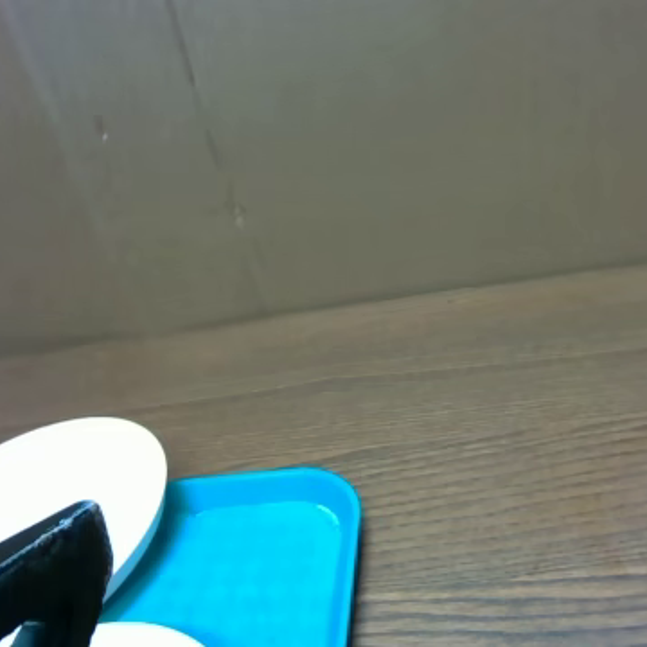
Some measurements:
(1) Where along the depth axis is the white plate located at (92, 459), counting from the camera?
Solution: 413 millimeters
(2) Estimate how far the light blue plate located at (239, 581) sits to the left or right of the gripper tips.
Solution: 82 millimeters to the left
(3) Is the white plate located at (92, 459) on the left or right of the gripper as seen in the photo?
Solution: left
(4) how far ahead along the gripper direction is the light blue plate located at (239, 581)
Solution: 162 millimeters
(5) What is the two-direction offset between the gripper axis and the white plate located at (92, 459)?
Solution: 210 millimeters to the left, 189 millimeters down
